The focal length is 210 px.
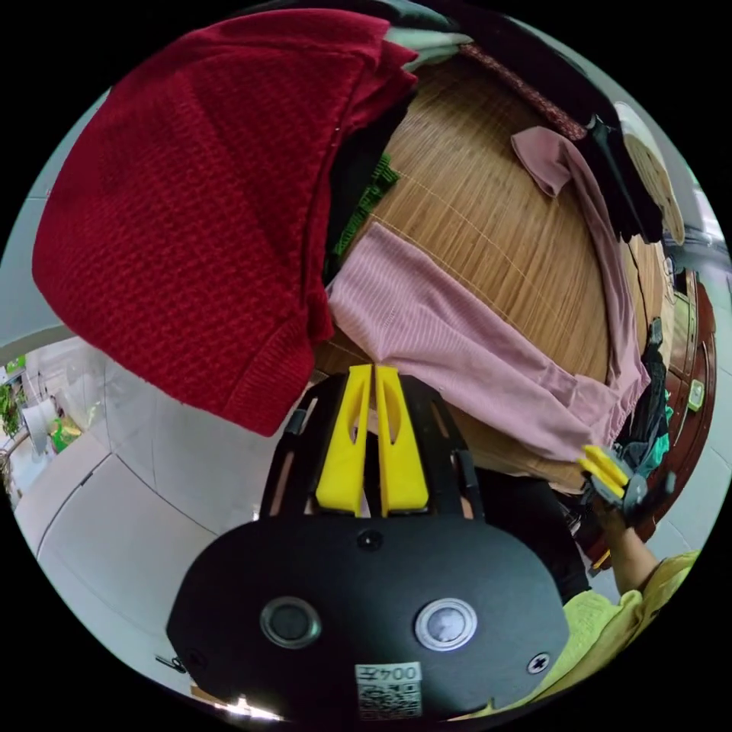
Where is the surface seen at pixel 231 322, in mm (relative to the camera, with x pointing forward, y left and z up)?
(142, 108, 38)

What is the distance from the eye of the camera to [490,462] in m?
0.395

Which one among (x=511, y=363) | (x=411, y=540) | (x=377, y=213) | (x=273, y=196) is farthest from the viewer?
(x=511, y=363)

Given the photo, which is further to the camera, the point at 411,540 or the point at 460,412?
the point at 460,412

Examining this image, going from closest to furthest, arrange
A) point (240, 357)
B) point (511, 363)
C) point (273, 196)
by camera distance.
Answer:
point (273, 196) < point (240, 357) < point (511, 363)

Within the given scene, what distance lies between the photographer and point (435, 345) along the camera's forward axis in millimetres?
268

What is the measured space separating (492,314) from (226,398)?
34.0cm

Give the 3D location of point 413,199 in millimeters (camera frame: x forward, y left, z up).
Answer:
(226, -56, 228)

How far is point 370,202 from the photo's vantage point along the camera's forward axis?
214mm

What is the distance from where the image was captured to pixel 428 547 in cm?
4.3

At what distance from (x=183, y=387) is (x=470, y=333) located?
13.27 inches

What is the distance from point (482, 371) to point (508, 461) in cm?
26.7

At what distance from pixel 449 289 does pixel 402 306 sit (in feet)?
0.229

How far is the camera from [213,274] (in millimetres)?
122

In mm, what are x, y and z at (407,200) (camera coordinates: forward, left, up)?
(226, -47, 225)

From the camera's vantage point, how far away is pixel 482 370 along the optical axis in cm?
29.3

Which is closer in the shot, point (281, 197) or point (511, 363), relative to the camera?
point (281, 197)

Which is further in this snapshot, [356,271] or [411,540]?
[356,271]

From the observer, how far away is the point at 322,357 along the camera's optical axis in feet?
0.878

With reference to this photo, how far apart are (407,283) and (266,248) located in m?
0.175

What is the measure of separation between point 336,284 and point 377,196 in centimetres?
12.7

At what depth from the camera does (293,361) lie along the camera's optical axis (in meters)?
0.185

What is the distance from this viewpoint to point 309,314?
18.5 cm
